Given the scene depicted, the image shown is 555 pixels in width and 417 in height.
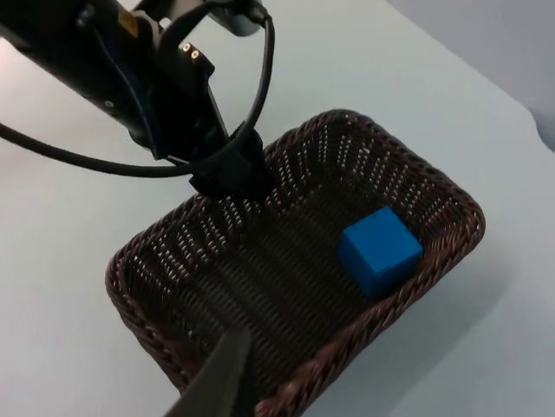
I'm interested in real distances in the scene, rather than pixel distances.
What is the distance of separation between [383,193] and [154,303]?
9.61 inches

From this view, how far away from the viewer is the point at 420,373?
0.46 metres

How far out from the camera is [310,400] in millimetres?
380

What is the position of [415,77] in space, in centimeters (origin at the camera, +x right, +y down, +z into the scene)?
(17.0, -17.8, 65.0)

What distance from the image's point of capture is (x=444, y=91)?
63.9 cm

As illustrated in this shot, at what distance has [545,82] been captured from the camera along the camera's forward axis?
0.59 m

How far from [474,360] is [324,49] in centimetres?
41.4

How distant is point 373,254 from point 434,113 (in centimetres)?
25.7

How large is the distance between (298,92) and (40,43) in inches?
15.69

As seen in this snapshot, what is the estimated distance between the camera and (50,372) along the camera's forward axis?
44.9 cm

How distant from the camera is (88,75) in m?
0.29

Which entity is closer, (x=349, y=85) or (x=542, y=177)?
(x=542, y=177)

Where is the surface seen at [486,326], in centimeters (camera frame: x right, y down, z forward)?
(19.0, 9.3, 48.1)

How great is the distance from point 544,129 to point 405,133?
16.7 cm

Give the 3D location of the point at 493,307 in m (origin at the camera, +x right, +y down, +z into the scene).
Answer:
(0.200, 0.077, 0.491)

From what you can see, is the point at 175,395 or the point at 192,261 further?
the point at 192,261

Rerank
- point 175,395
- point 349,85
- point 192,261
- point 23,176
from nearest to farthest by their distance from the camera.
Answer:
point 175,395 < point 192,261 < point 23,176 < point 349,85

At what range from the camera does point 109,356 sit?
1.499 feet

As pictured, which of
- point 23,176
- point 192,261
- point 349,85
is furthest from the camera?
point 349,85

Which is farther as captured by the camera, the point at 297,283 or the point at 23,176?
the point at 23,176

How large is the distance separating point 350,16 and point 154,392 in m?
0.53

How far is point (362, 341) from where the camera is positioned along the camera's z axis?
1.311 ft

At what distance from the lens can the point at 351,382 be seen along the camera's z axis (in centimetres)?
45.0
